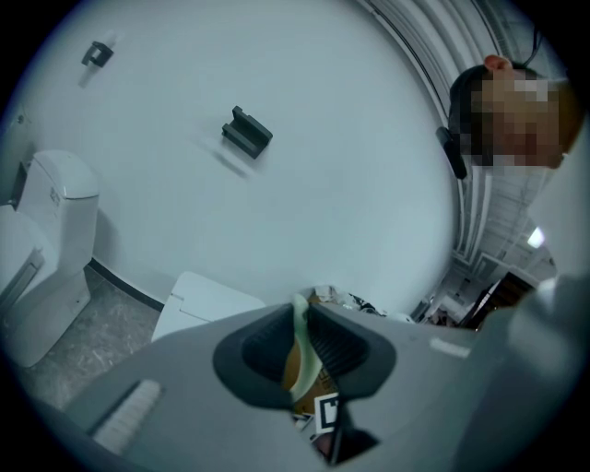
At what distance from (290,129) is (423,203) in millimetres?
1264

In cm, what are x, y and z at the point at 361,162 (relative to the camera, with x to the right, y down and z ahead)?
(34.5, -38.8, 65.0)

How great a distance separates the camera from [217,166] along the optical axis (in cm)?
47.0

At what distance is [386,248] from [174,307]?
1.257m

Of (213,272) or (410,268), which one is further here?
(410,268)

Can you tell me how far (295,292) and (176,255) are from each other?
0.681 meters

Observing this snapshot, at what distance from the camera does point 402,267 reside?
1.181 meters

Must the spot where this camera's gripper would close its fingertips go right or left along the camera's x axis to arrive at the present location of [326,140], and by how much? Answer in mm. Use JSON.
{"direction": "right", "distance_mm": 129}

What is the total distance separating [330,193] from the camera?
0.659m

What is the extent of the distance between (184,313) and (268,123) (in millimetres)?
746

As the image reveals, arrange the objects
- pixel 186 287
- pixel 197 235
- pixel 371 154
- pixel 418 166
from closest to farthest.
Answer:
pixel 186 287 → pixel 197 235 → pixel 371 154 → pixel 418 166

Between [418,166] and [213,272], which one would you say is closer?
[213,272]

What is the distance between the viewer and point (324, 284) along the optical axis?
0.870m

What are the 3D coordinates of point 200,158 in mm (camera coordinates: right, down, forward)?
(-377, -303, 436)

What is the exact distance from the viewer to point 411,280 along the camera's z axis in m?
1.426

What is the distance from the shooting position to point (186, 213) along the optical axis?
488 mm

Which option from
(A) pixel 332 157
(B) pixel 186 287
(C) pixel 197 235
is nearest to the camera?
(B) pixel 186 287

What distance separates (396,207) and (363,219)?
330 millimetres

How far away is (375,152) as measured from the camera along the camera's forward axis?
652 mm

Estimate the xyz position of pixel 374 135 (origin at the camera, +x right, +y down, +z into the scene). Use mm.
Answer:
(431, -559, 612)

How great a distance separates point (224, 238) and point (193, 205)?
0.642 feet

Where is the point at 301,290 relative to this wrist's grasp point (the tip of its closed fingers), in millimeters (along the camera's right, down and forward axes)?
(23, 295, 725)

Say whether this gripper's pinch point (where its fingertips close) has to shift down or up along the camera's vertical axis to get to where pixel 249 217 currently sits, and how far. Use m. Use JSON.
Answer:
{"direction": "up", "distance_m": 0.134}

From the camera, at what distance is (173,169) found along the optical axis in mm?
410

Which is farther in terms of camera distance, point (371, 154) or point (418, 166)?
point (418, 166)

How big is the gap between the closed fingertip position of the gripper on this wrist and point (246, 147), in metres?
0.524

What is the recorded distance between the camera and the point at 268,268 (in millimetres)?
704
